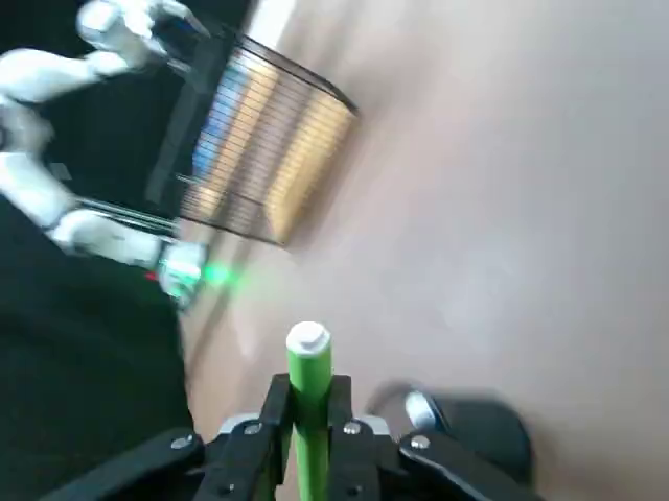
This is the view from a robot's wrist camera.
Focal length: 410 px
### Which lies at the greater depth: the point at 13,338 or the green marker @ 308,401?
the point at 13,338

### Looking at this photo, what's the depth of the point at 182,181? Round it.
72 centimeters

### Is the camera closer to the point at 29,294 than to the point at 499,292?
no

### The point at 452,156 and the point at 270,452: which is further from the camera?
the point at 452,156

